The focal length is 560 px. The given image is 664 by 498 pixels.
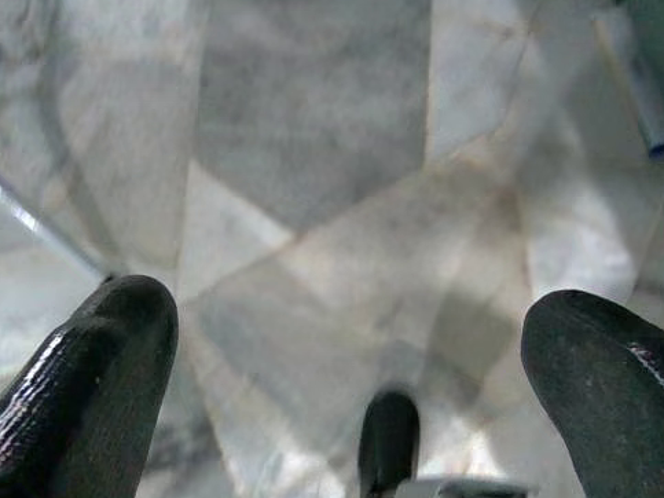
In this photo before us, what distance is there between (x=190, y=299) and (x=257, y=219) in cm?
12.9

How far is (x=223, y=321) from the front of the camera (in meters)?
0.68

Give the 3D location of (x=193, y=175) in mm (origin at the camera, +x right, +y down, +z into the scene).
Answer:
(-178, -95, 715)

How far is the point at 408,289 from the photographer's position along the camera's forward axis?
696 mm

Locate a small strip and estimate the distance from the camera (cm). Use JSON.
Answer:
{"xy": [638, 96], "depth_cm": 76.3}

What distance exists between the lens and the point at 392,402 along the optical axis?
658 mm

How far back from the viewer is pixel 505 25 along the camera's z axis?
77.5 centimetres

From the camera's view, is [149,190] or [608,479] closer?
[608,479]

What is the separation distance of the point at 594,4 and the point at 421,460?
0.65 meters

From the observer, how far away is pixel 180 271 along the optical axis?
69.0cm

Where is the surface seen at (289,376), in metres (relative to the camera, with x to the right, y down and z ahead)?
(-0.052, 0.152, 0.669)

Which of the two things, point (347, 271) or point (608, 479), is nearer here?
point (608, 479)

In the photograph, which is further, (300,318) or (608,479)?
(300,318)

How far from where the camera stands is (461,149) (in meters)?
0.74

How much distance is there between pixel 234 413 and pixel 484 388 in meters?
0.30

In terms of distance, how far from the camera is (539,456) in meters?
0.67

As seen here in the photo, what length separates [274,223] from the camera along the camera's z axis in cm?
70.5

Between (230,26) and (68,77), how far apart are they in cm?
22.6
